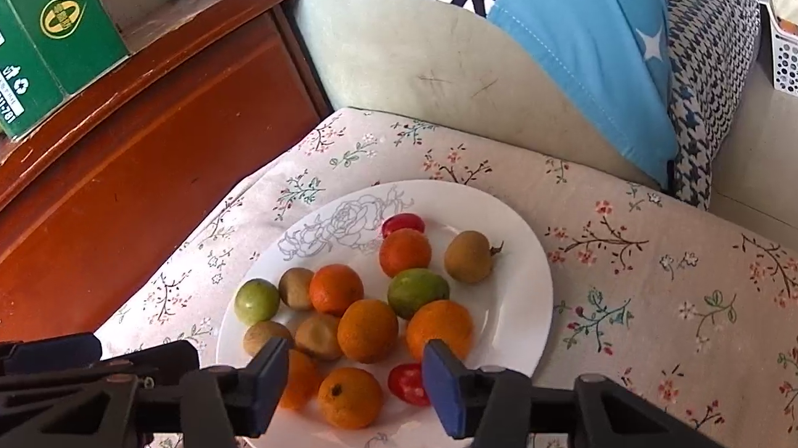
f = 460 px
If the floral cloth located at (714, 322) were slid to the orange located at (351, 395), which way would it move in the image, down or up?
1: up
2: down
2
Moving the white plate located at (508, 305) toward the orange located at (351, 395): is that a move to the left or to the right in this view?
1: right
2: left
2
Is the 6 cm finger gap too small to fit the orange located at (351, 395)?
1: Yes
2: No
2
Where is the white plate located at (508, 305) vertically in the frame compared to the orange located at (351, 395), up or down?
1: down
2: up
2
With the floral cloth located at (714, 322) as the goal, is the required motion of the white plate located at (508, 305) to the left or to the right in the image?
1: left
2: right
2
